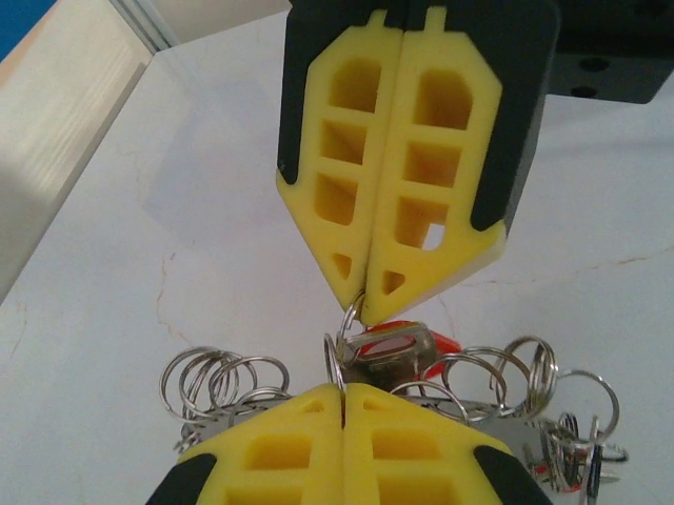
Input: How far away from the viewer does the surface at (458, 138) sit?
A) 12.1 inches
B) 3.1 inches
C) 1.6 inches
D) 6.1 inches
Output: B
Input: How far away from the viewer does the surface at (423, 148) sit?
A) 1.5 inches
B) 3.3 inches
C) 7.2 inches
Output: B
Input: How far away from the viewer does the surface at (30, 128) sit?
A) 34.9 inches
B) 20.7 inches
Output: B
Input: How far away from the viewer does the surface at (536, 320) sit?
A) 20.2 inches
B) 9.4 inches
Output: B
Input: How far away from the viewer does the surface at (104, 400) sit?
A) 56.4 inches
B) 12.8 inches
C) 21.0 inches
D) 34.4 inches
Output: B
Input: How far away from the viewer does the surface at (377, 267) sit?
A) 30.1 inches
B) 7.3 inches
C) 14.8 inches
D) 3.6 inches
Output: D
